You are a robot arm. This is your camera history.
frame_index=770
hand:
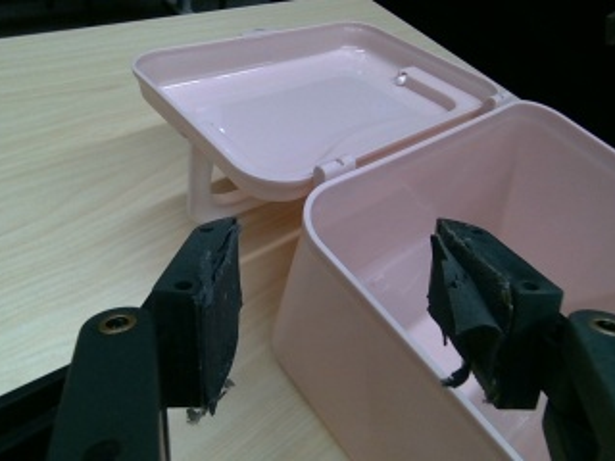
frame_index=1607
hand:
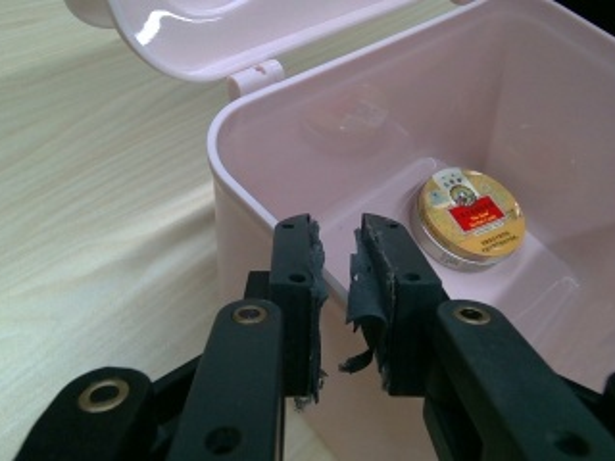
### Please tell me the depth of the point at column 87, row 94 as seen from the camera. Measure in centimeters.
approximately 30.1 cm

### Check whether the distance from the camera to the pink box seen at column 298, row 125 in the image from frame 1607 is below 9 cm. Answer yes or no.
no

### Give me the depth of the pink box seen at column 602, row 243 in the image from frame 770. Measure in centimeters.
approximately 28.0 cm

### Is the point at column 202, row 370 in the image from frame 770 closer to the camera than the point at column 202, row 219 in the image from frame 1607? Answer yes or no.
yes

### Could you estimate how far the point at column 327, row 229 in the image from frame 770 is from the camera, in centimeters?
approximately 21.7 cm

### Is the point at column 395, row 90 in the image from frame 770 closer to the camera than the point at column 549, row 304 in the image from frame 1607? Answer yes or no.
no

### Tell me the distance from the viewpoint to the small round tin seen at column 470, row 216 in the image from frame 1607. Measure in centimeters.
approximately 26.5 cm

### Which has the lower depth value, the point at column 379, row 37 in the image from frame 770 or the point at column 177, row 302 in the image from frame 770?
the point at column 177, row 302 in the image from frame 770

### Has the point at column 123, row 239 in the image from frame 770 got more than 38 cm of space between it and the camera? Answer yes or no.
no

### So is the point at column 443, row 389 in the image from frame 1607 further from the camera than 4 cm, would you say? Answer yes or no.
yes

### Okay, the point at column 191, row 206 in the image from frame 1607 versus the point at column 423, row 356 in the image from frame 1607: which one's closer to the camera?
the point at column 423, row 356 in the image from frame 1607

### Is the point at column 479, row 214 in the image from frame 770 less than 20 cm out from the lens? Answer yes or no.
no

